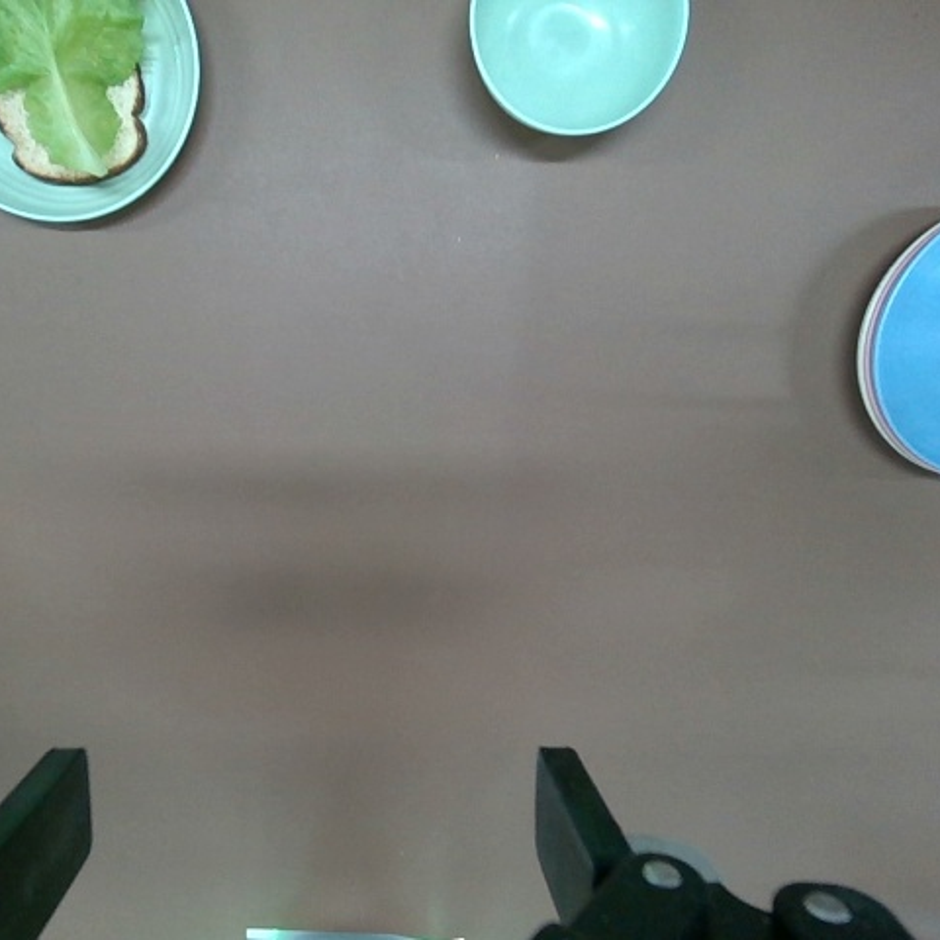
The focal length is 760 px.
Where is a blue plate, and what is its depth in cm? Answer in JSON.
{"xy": [919, 353], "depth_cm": 54.4}
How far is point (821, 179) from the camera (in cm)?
52.9
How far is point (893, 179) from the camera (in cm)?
52.9
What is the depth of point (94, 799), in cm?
63.9
